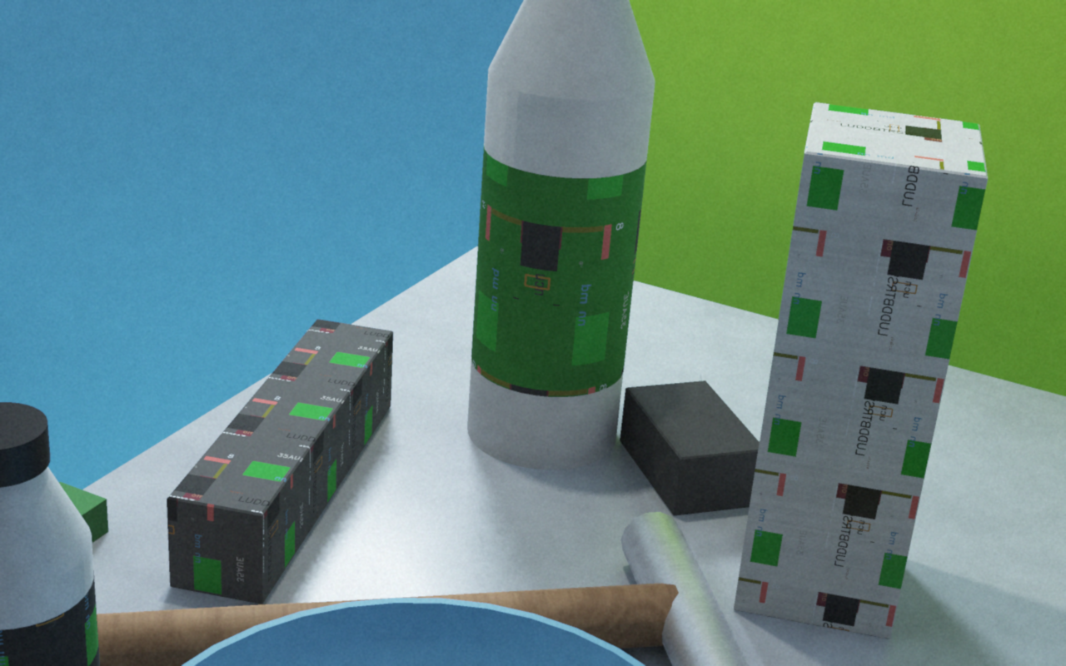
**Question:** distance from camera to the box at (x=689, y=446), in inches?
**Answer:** ~27.6 inches

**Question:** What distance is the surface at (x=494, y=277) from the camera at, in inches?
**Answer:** ~27.8 inches

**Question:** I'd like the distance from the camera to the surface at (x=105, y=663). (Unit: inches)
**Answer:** ~22.0 inches

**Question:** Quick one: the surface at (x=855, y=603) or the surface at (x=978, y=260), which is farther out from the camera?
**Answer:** the surface at (x=978, y=260)

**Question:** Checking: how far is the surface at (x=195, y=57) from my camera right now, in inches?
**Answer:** ~137.4 inches

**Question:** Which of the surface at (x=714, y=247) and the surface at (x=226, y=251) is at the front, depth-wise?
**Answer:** the surface at (x=714, y=247)

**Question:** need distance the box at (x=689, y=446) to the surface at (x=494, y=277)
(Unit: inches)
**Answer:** ~4.7 inches

